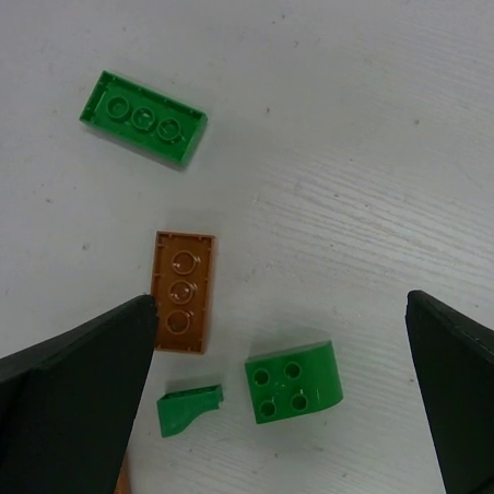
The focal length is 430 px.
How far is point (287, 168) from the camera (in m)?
0.248
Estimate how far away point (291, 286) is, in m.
0.242
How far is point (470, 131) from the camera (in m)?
0.251
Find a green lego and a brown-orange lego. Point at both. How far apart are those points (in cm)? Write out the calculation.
Green lego: pixel (122, 107), depth: about 24.4 cm
Brown-orange lego: pixel (180, 286), depth: about 23.4 cm
Offset across the image: about 10.7 cm
Depth offset = 24.4 - 23.4 = 1.0 cm
Total distance = sqrt(offset across the image^2 + depth offset^2) = sqrt(10.7^2 + 1.0^2) = 10.7 cm
